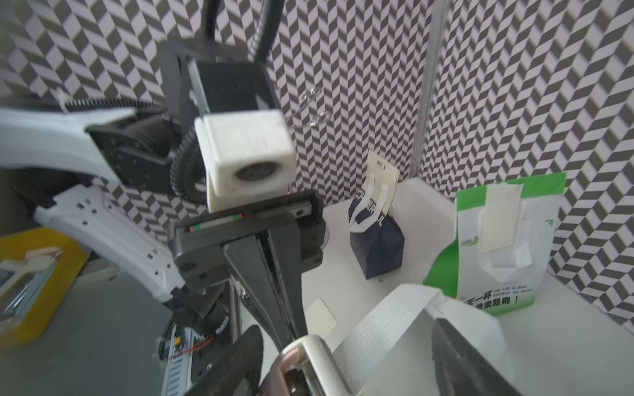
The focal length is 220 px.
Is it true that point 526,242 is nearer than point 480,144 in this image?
Yes

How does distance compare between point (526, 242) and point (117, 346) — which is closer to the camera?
point (526, 242)

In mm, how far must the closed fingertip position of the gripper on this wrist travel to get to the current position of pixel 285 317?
41

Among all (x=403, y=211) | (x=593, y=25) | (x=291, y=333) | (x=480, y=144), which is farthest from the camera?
(x=403, y=211)

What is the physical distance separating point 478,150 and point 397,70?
32.3 cm

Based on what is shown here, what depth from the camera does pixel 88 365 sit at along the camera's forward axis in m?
0.42

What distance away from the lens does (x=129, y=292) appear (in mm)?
536

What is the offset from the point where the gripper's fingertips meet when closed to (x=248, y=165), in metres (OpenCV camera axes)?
(-0.034, -0.066, -0.009)

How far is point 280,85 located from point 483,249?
0.57m

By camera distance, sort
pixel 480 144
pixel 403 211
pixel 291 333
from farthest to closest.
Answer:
pixel 403 211
pixel 480 144
pixel 291 333

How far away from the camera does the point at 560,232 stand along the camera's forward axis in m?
0.49

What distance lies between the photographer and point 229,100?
8.2 centimetres

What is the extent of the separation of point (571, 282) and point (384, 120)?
2.007 feet

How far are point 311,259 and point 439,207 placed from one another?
0.67 meters

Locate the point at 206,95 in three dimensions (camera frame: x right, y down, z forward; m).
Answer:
(-0.047, -0.038, 0.080)

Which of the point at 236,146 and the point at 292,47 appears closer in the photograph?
the point at 236,146

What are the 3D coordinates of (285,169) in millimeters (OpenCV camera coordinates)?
(-21, -15, 95)

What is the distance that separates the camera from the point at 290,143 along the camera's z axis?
0.09m

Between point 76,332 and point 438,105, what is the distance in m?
1.07

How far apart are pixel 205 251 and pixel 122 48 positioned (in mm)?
537

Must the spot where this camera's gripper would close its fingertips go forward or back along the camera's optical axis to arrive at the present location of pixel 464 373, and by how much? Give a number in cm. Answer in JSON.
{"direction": "back", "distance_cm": 2.7}

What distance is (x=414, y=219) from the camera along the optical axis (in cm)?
70.5

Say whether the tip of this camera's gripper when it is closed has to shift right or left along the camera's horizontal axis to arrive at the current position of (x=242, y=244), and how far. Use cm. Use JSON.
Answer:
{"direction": "left", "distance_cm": 5.5}

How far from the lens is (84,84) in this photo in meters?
0.43

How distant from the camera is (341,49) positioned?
578 millimetres

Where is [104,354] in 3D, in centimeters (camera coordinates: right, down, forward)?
(-45.7, 27.0, 43.6)

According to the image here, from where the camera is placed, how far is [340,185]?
813 mm
